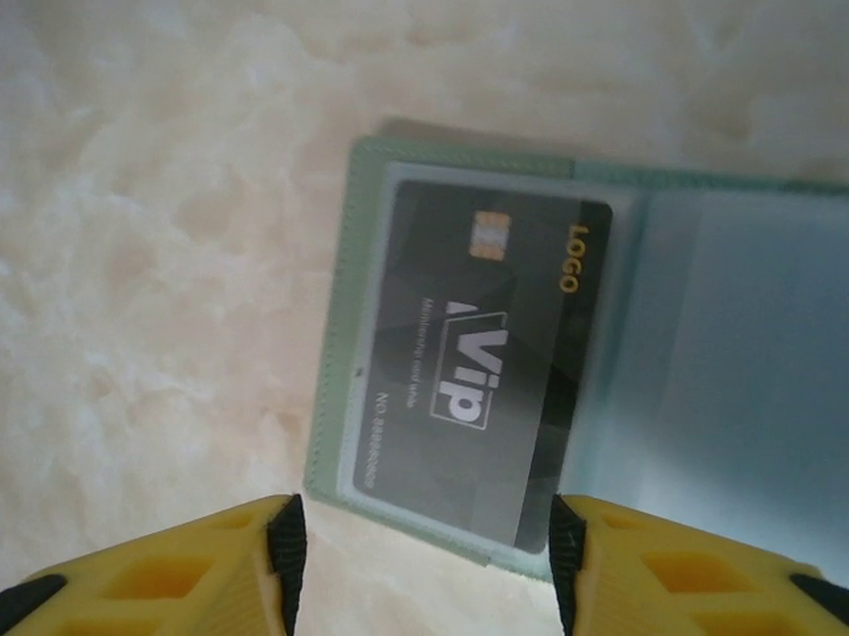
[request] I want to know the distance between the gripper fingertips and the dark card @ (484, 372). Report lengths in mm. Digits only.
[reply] 44
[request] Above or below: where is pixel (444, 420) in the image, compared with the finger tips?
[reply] above
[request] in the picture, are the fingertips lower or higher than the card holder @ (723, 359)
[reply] lower
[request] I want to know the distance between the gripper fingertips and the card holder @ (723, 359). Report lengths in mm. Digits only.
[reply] 68
